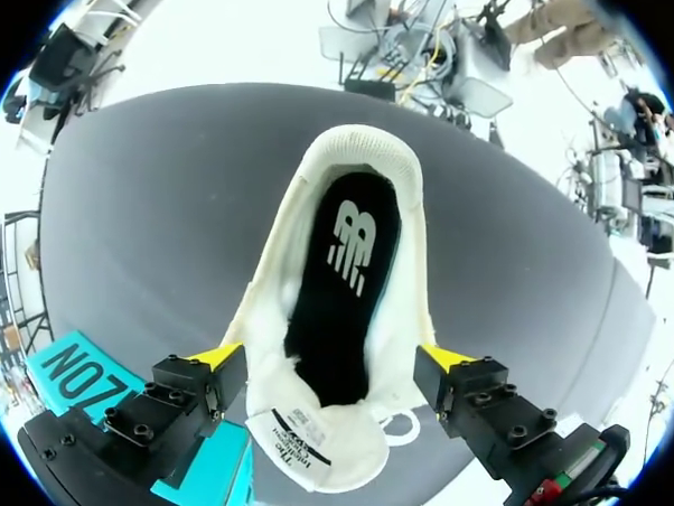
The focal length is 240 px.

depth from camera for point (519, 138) roughly 88.2 cm
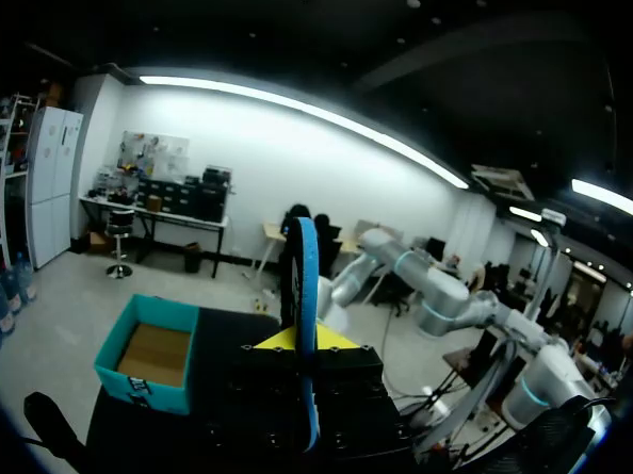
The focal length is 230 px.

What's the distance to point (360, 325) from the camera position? roughly 264.8 cm
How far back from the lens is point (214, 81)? roughly 200.5 cm
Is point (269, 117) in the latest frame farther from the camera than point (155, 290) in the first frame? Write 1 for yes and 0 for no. 1
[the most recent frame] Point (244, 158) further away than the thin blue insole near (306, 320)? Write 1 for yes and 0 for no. 1
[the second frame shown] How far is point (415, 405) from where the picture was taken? roughly 104.2 cm
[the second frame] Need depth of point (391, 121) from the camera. roughly 305.8 cm
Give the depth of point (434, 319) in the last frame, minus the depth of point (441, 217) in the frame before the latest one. 33.7 cm
